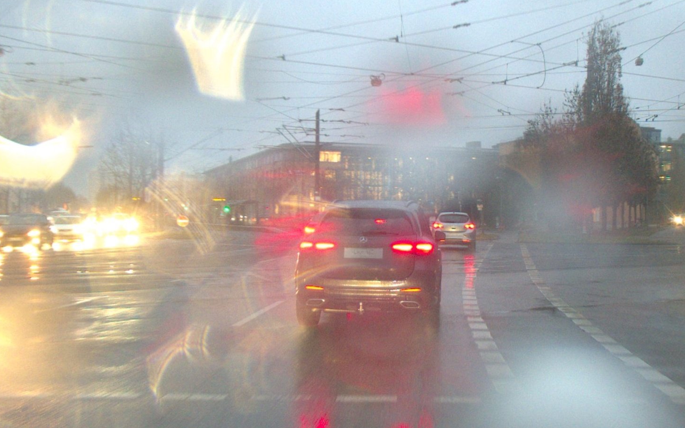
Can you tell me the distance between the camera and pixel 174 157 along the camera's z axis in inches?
1768

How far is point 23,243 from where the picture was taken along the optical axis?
30.8 m

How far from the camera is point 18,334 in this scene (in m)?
9.18

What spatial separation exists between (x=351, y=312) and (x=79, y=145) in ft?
151

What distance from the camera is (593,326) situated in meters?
9.85

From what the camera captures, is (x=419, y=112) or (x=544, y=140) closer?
(x=419, y=112)

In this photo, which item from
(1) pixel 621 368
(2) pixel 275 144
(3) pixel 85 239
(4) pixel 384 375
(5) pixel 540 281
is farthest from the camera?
(2) pixel 275 144

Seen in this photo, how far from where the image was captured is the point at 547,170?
45.0 metres

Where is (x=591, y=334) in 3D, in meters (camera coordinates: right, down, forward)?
(3.09, 1.43, 9.32)

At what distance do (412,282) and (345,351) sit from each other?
107 cm

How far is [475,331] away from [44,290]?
9.22 metres

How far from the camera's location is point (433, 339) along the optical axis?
28.4ft

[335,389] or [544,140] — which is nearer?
[335,389]

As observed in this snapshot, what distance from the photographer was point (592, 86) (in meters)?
53.9

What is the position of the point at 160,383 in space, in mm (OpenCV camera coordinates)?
(-1569, 1393, 6665)

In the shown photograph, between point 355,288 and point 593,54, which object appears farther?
point 593,54

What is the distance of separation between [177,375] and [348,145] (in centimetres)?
328

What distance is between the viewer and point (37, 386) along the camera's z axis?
6459 millimetres

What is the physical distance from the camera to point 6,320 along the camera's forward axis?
10349 millimetres

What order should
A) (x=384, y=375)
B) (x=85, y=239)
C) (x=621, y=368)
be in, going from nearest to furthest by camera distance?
(x=621, y=368) < (x=384, y=375) < (x=85, y=239)

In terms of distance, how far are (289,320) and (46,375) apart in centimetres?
277

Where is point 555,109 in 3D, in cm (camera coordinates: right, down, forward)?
(1237, -581, 4359)

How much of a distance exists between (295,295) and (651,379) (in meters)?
3.94
